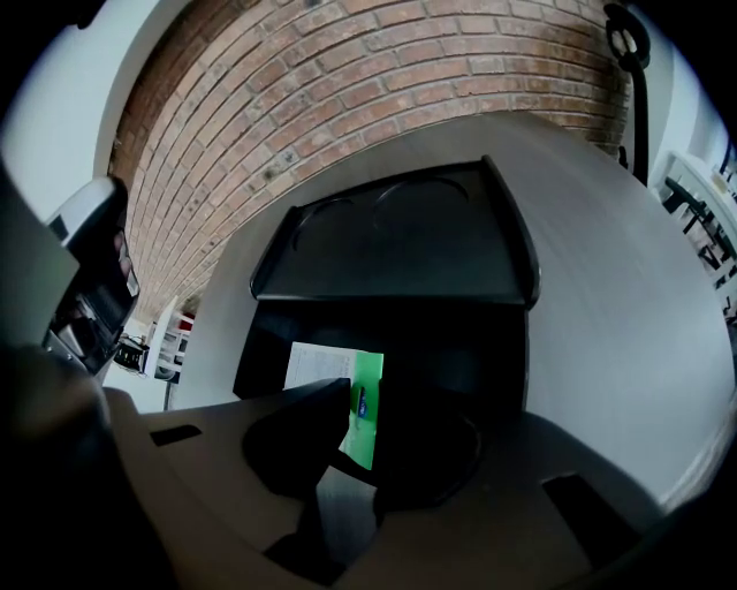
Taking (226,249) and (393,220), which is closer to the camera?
(393,220)

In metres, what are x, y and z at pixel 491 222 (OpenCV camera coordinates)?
(0.084, -0.046, 0.098)

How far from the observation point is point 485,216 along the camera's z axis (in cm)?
10.2

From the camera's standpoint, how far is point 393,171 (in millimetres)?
302

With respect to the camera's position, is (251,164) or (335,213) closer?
(335,213)

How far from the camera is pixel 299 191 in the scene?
458 mm

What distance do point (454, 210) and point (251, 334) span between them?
0.223m

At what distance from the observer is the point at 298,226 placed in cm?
20.1

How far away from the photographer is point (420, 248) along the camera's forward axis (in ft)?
0.376

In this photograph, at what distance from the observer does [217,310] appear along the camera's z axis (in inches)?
14.66

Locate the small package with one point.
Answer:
(327, 367)

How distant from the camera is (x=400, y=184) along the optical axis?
15.2 cm

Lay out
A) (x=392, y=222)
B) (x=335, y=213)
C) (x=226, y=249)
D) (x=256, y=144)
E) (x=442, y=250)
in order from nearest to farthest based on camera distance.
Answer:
(x=442, y=250)
(x=392, y=222)
(x=335, y=213)
(x=256, y=144)
(x=226, y=249)

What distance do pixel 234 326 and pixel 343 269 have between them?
1.025ft

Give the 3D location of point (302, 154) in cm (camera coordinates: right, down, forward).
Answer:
(-19.1, -40.0, 41.3)

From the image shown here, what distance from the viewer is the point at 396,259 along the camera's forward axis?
120 millimetres

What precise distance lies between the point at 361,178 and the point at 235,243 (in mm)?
507

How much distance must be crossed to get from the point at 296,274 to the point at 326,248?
0.039 m
